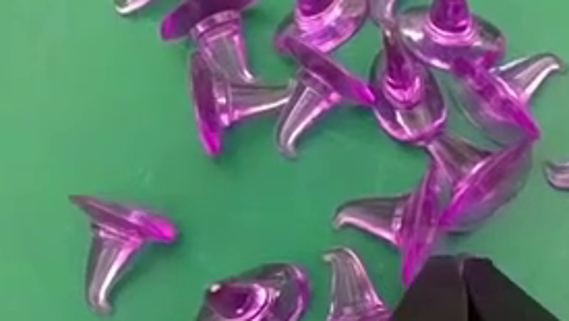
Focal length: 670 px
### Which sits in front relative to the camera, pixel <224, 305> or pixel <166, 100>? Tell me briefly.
Pixel <224, 305>, I think.

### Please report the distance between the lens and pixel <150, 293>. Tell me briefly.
It's about 14.3 cm away.

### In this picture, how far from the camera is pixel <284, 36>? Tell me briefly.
I'd estimate 15.5 cm.

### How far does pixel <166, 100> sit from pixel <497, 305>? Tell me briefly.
Just about 9.9 cm.

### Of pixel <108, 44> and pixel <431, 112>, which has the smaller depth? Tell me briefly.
It looks like pixel <431, 112> is nearer.

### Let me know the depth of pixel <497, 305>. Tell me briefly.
Approximately 8.2 cm.

